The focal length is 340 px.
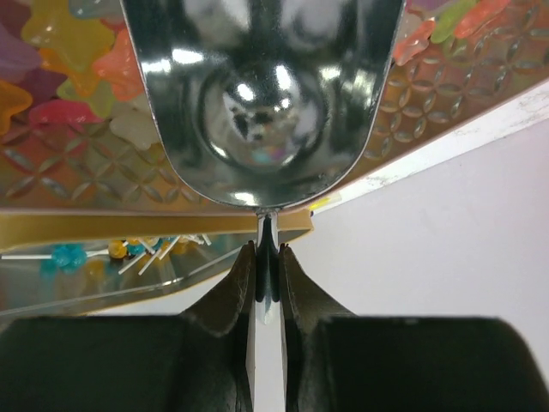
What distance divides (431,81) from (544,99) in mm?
238

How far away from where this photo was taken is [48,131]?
111mm

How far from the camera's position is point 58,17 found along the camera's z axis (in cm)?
8.2

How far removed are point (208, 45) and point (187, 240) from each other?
0.801 feet

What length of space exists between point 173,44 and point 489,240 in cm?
40.1

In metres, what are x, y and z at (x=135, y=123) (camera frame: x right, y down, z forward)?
(-0.053, -0.032, 0.128)

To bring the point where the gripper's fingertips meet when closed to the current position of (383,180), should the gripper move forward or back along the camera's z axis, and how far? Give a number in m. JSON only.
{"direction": "forward", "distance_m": 0.251}

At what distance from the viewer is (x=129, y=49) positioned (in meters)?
0.096

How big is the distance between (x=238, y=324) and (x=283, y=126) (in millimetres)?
71

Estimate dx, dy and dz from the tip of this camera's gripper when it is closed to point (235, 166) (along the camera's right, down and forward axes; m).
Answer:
(-0.012, -0.036, -0.028)

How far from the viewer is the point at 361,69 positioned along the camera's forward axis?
0.342 feet

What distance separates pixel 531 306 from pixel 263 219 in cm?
36.6

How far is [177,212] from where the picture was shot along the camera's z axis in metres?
0.136

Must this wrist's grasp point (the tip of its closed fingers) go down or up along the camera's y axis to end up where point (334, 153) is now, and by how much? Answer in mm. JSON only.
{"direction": "up", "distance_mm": 40}

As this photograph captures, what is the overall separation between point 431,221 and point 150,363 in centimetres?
42.2

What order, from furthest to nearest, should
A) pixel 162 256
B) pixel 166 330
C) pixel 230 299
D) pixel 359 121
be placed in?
1. pixel 162 256
2. pixel 359 121
3. pixel 230 299
4. pixel 166 330

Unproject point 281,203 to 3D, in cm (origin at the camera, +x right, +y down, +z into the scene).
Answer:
(0.3, -0.1, 12.4)

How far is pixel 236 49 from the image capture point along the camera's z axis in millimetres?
97

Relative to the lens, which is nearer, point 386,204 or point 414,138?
point 414,138

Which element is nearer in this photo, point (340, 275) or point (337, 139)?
point (337, 139)

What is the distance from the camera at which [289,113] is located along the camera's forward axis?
11.3 centimetres

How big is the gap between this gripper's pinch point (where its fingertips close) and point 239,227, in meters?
0.026

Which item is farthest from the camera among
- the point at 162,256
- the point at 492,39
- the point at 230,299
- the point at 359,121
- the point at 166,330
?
the point at 162,256

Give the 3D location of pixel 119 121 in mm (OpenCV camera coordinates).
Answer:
(-57, -32, 125)

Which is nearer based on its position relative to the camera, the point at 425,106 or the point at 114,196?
the point at 114,196

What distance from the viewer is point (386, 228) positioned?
42.0cm

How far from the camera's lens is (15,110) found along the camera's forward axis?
9.9 cm
